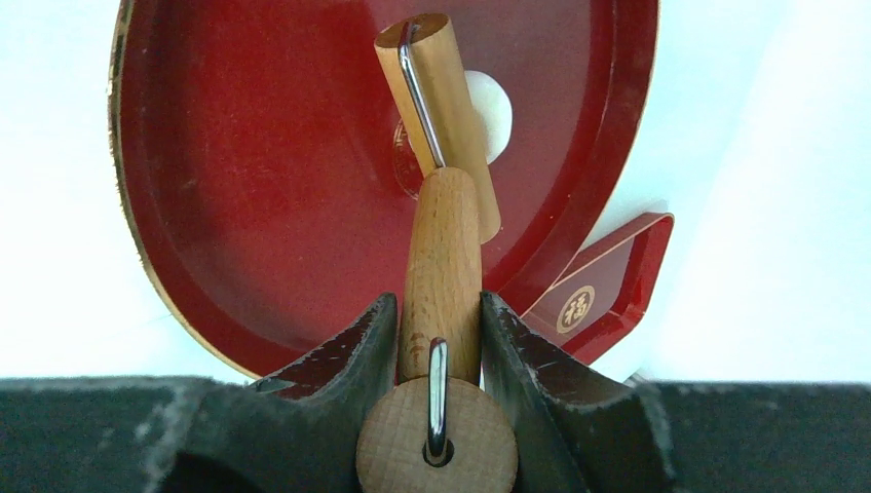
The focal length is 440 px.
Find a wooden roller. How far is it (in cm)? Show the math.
Location: (458, 128)
Endpoints: (410, 143), (479, 118)
Size in the image = √((479 − 410)² + (143 − 118)²) = 73 px
Actual size ≈ 3.1 cm
Distance from the camera = focal length × actual size ÷ size in the image = 440 × 3.1 ÷ 73 = 18.7 cm
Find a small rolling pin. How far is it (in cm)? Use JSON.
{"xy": [461, 428], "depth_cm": 4.7}
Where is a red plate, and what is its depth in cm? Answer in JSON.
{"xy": [261, 161], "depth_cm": 18.6}
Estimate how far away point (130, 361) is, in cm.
19.5
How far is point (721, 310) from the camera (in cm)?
56.6
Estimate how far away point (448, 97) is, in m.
0.172
